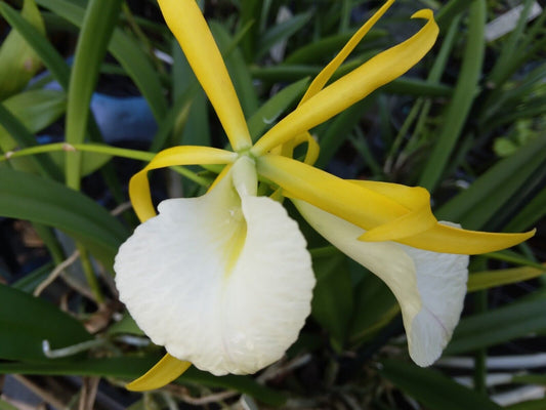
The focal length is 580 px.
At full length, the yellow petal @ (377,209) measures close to 6.1 cm.
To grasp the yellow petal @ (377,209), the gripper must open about 1.0 cm.
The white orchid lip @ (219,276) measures 4.4 cm across.
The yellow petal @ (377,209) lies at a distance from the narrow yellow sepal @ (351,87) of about 3.1 cm.
